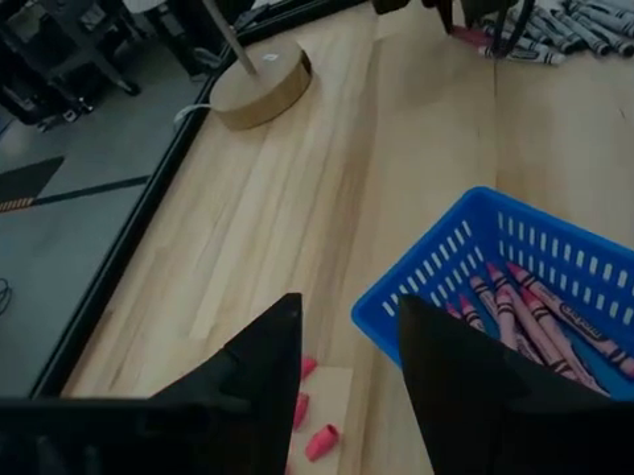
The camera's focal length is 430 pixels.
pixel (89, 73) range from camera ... 359 cm
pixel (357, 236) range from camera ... 35 cm
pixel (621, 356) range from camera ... 21 cm
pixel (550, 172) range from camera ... 31 cm
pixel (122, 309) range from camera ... 44 cm
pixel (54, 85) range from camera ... 348 cm
